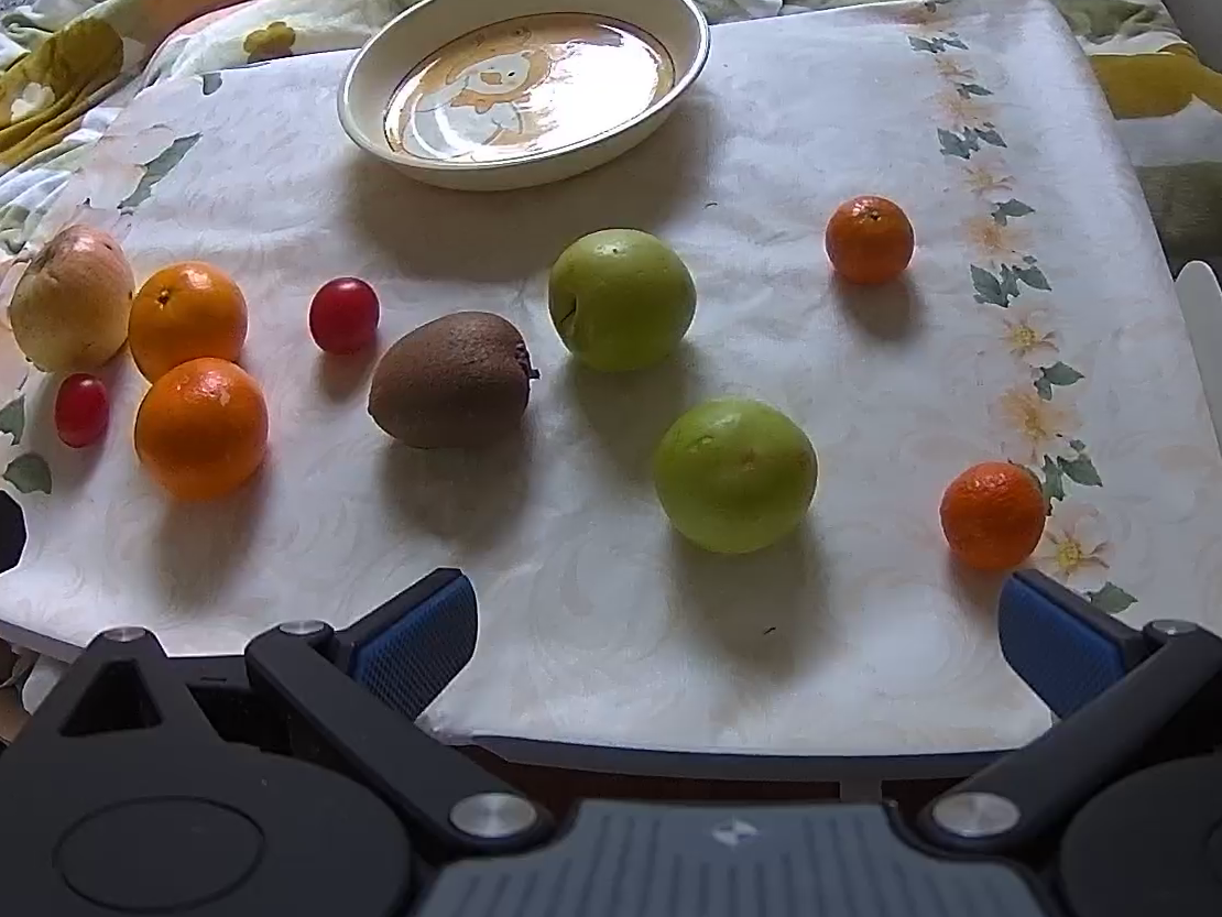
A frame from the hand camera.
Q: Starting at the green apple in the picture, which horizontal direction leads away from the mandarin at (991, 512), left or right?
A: Left.
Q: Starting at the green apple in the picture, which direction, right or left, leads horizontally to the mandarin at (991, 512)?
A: Right.
